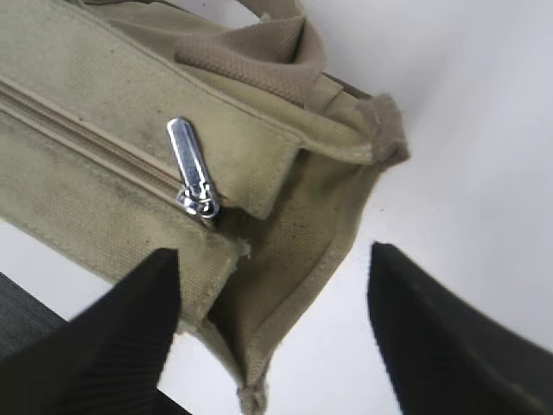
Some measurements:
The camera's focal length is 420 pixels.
Please report the distance between the lens and the spot at pixel column 484, row 86. [cm] Tell me briefly.
The spot at pixel column 484, row 86 sits about 28.4cm away.
What's the camera depth reading for the spot at pixel column 140, row 337? [cm] Tell me briefly.
Close to 9.1cm.
The spot at pixel column 504, row 199 and the spot at pixel column 179, row 156: which one is nearer to the camera? Tell me briefly.
It's the spot at pixel column 179, row 156.
How far does the spot at pixel column 30, row 291 sit from the spot at pixel column 179, row 156? [cm] Tell me briefly.
Around 34.2cm.
Between the spot at pixel column 375, row 60 and the spot at pixel column 116, row 73, which is nearer the lens? Tell me briefly.
It's the spot at pixel column 116, row 73.
